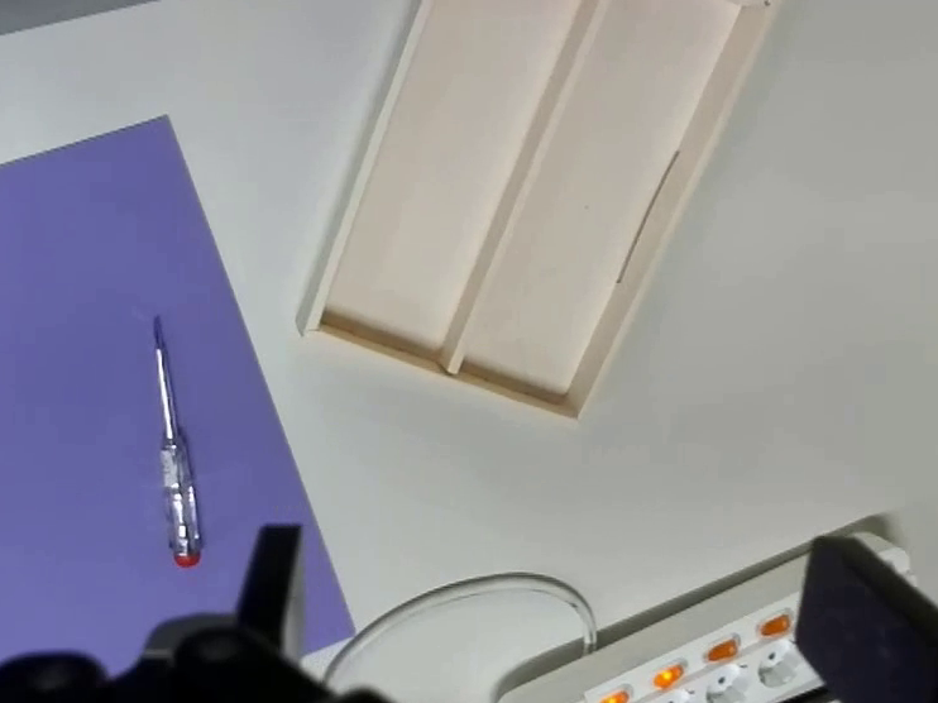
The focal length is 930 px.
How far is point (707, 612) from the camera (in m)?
0.640
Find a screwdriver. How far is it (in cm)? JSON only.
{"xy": [173, 446], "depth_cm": 51.6}
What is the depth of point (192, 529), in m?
0.536
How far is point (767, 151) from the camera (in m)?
0.556
